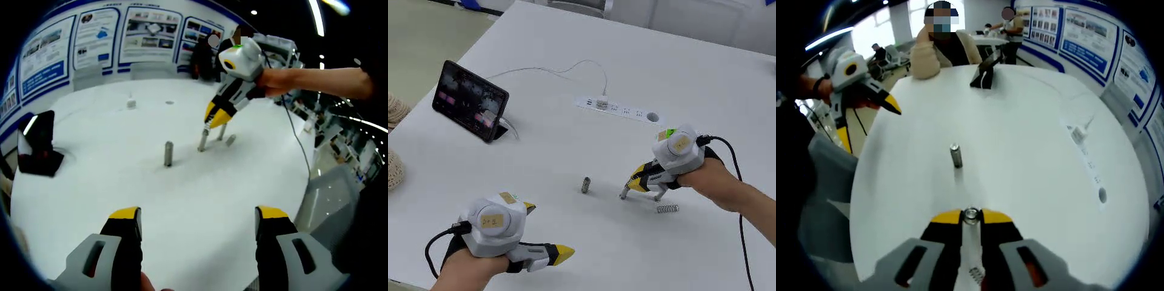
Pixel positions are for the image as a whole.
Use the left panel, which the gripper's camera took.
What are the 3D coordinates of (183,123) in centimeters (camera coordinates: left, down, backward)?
(4.1, -8.1, -40.8)

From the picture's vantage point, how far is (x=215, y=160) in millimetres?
301

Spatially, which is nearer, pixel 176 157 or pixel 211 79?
pixel 176 157

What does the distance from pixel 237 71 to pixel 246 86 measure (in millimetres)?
35

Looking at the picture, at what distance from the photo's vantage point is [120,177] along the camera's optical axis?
0.689 feet

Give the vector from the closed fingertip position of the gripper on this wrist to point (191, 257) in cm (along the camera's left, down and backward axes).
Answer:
(1.0, 9.5, -1.8)

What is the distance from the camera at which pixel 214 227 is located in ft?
0.58

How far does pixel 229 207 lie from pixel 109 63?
2.19m

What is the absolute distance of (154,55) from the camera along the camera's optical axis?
1607 mm

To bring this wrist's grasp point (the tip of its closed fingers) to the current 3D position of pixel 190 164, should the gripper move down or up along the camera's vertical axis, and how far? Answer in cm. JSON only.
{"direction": "up", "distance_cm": 2.3}

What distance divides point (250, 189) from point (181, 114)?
1.114 feet

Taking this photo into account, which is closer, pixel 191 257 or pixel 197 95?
pixel 191 257

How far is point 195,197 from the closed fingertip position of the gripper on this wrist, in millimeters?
104

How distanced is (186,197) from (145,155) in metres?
0.13

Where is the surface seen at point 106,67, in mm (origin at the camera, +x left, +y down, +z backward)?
(1339, -1209, -1264)

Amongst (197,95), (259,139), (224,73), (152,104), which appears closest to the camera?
(259,139)

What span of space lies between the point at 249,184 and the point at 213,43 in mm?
2782

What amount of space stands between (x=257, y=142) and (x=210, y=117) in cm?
23.8

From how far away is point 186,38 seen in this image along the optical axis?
5.399ft

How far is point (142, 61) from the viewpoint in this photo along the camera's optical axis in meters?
1.56

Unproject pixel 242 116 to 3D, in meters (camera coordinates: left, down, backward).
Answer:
(-0.222, -0.154, -0.581)

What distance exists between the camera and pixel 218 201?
0.22 metres

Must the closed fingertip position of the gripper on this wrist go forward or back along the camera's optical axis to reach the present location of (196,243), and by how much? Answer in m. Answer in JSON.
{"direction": "forward", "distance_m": 0.036}

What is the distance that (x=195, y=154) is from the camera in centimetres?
30.5

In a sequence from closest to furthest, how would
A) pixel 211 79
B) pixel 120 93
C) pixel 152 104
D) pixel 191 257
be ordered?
1. pixel 191 257
2. pixel 152 104
3. pixel 120 93
4. pixel 211 79

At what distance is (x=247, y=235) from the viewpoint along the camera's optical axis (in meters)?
0.17

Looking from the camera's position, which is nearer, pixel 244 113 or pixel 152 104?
pixel 152 104
